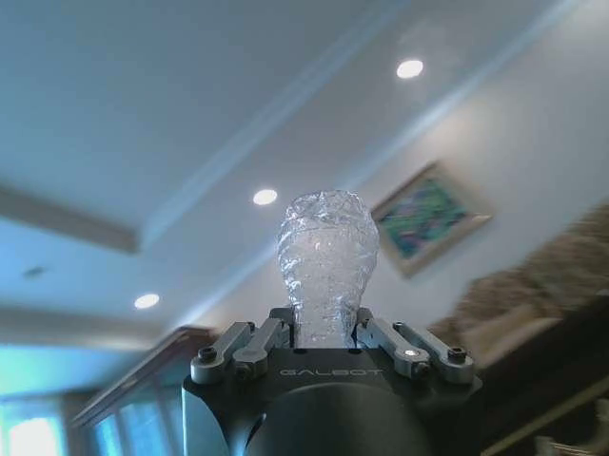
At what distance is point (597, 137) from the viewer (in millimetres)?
2132

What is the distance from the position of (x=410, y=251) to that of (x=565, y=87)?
1.369 meters

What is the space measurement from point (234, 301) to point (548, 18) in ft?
9.954

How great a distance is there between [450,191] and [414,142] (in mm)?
466

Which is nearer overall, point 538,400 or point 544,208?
point 538,400

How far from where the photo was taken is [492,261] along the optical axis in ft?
7.372

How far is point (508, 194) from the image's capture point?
2.283m

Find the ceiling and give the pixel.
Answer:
(189,85)

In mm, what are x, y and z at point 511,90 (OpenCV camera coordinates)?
(1387, -923, 2420)

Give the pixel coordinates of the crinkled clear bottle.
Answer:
(326, 254)

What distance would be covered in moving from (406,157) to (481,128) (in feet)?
1.680

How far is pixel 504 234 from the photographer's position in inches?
88.46

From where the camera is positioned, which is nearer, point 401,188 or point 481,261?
point 481,261

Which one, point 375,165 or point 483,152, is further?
point 375,165

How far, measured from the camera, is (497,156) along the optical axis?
238.4 cm

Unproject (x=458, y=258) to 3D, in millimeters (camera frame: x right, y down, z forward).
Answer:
(1005, 179, 2360)

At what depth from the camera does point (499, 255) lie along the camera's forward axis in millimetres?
2237

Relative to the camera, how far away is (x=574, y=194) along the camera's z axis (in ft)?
6.940

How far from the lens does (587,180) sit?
210.2 centimetres
